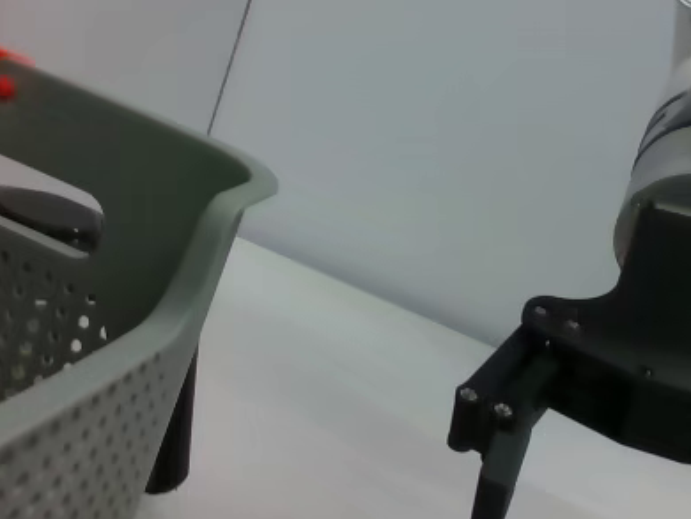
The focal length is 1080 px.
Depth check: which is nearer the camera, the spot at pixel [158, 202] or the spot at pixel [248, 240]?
The spot at pixel [158, 202]
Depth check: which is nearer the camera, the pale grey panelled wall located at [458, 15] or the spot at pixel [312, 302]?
The spot at pixel [312, 302]
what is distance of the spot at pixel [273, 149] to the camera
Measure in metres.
0.937 meters
